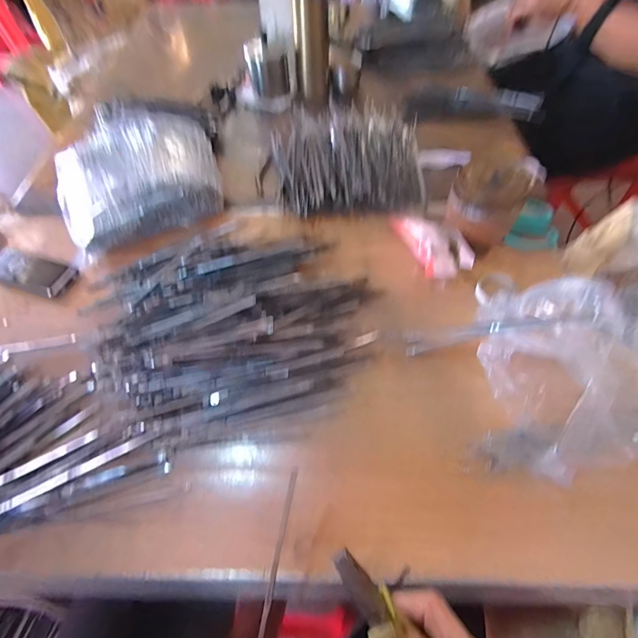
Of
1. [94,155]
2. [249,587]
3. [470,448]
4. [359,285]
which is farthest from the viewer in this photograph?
[94,155]

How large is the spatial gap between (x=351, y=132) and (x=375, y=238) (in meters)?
0.206

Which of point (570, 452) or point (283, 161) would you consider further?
point (283, 161)

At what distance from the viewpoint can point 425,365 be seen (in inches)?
15.36

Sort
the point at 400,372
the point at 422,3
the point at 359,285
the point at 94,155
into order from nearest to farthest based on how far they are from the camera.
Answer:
the point at 400,372
the point at 359,285
the point at 94,155
the point at 422,3

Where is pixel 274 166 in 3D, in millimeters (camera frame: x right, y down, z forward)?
(-77, -262, 586)

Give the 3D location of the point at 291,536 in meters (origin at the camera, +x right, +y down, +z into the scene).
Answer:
(-0.025, 0.198, 0.310)

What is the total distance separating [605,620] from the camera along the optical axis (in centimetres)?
33.0

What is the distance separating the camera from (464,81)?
0.760 meters

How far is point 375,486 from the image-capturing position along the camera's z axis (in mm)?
339

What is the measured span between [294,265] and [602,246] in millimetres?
391

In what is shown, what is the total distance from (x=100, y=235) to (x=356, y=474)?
0.444m

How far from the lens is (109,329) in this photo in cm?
37.2

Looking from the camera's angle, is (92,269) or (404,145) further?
(404,145)

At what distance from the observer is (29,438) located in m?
0.361

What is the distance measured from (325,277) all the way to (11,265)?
0.443 metres

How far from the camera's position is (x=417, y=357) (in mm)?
394

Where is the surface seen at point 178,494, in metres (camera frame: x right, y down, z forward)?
(-0.139, 0.173, 0.337)

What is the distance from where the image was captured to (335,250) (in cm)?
48.6

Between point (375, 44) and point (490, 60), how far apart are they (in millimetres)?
471

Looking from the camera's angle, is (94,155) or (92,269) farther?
(94,155)

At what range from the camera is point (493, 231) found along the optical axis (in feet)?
1.421

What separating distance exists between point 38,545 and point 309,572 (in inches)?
9.71
